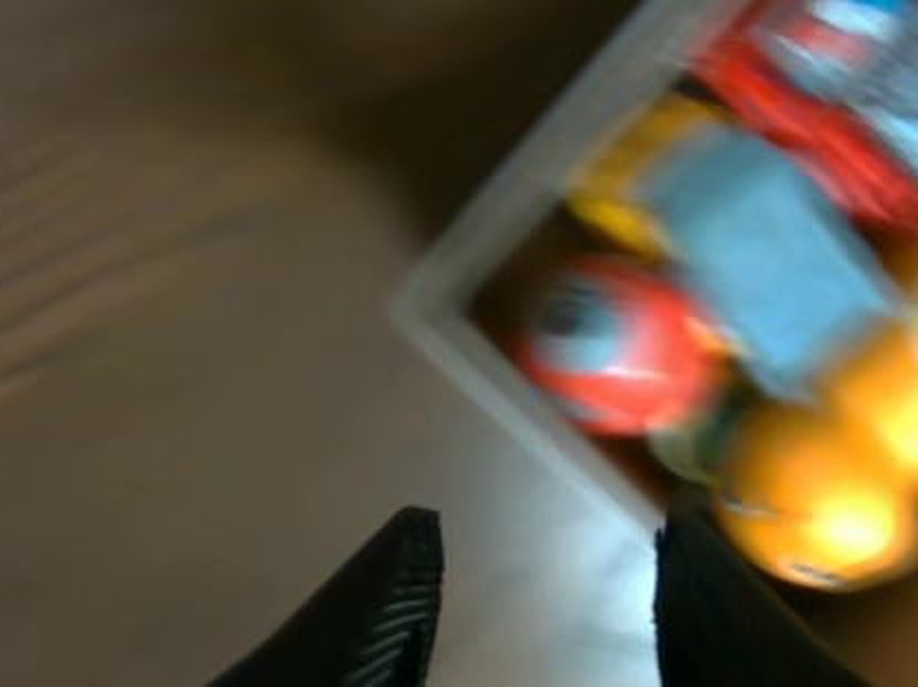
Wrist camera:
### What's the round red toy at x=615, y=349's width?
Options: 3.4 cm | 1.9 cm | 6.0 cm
6.0 cm

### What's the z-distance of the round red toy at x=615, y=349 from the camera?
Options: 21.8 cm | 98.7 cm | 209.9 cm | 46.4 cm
21.8 cm

